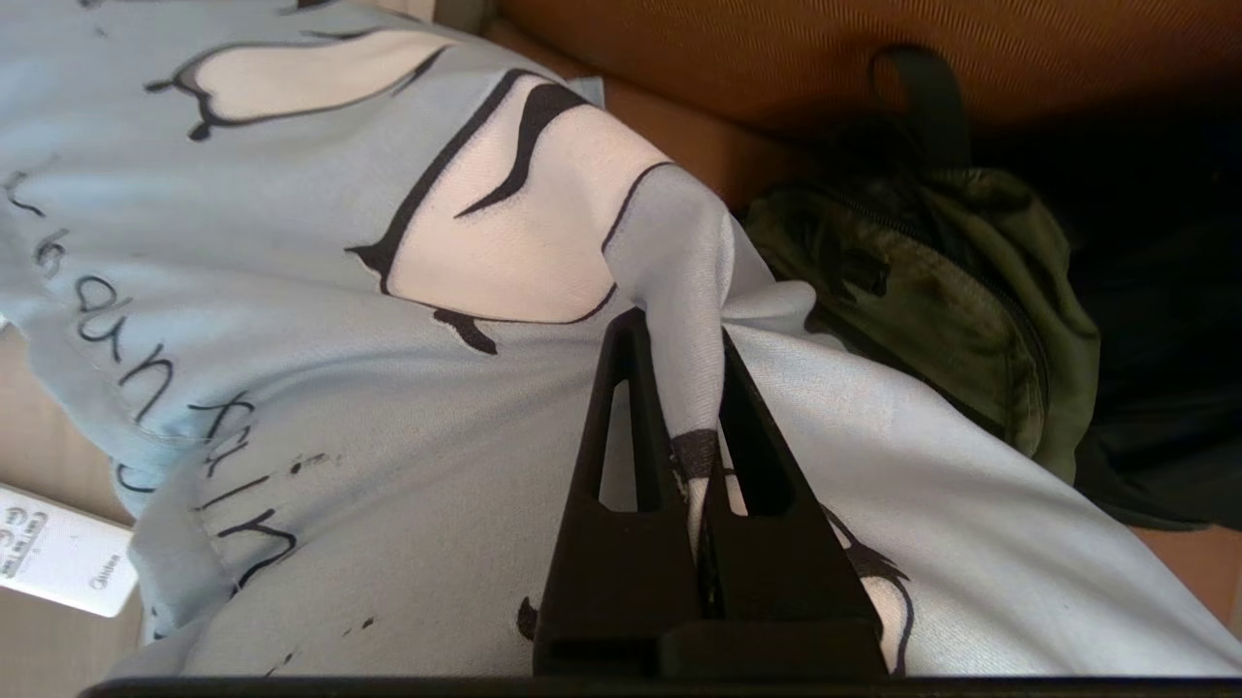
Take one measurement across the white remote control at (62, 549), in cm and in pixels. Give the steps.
Physical size ≈ 5.1 cm
Opposite edges: (46, 599), (76, 510)
Size in the image = √((76 − 46)² + (599 − 510)²) = 94 px
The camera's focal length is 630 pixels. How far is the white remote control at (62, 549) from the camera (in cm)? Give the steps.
Depth = focal length × physical size / size in the image = 630 × 5.1 / 94 = 34.2 cm
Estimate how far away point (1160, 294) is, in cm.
34.1
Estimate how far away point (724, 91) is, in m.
0.446
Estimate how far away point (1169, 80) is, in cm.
30.5
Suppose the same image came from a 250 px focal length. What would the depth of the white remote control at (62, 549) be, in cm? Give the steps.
Depth = focal length × physical size / size in the image = 250 × 5.1 / 94 = 13.6 cm
